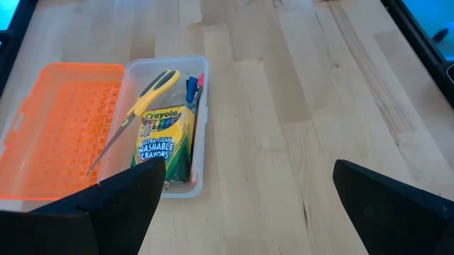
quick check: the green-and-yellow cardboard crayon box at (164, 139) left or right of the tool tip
Left.
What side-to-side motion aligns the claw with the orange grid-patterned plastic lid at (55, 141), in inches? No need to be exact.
11 inches to the left.
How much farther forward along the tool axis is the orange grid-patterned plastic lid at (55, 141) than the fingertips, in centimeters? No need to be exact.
About 22 centimeters.
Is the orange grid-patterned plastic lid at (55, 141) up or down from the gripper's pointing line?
Down.
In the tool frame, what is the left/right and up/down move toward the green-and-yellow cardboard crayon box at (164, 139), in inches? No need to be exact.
4 inches to the left and 2 inches down.
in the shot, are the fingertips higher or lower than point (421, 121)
Lower.
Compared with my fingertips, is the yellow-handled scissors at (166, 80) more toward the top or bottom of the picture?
Top.
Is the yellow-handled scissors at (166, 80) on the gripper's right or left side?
Left.
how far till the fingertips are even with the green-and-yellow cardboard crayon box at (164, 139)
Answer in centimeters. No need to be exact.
About 17 centimeters.
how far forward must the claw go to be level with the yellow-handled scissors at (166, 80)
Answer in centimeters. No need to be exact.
About 25 centimeters.
